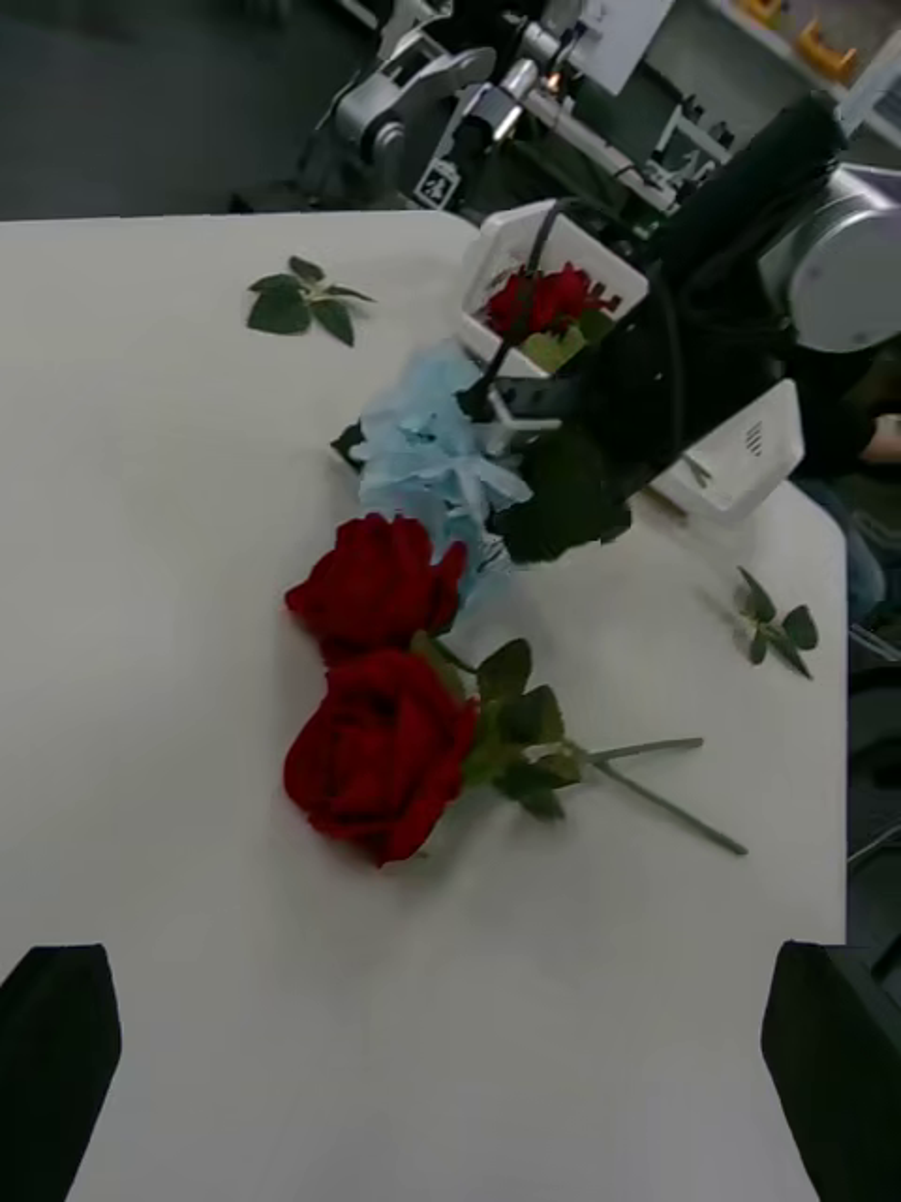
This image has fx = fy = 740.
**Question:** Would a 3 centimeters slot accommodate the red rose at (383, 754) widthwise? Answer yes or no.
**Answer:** No

